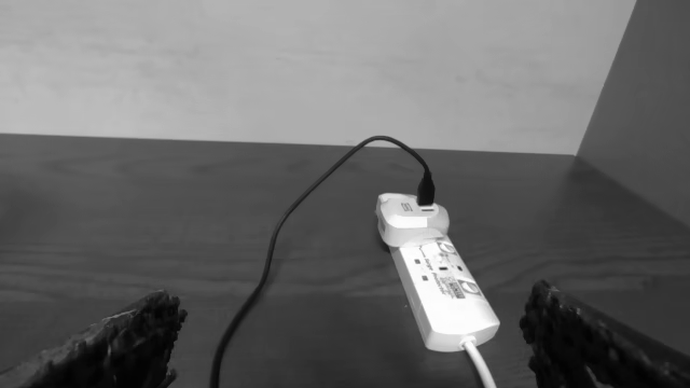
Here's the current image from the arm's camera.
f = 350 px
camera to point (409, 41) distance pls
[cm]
55.5 cm.
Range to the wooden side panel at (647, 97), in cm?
56.0 cm.
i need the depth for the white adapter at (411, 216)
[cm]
35.0 cm.
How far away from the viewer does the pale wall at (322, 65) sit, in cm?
55.7 cm.
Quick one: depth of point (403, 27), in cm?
54.4 cm.
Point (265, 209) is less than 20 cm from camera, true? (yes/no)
No.
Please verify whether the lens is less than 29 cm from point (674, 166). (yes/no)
No.
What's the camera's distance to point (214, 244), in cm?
37.2 cm.
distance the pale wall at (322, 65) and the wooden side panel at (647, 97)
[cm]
52.7 cm.
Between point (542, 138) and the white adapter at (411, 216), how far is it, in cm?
47.7 cm.
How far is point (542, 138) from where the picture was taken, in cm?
67.7 cm.
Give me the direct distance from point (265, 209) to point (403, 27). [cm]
35.5 cm.
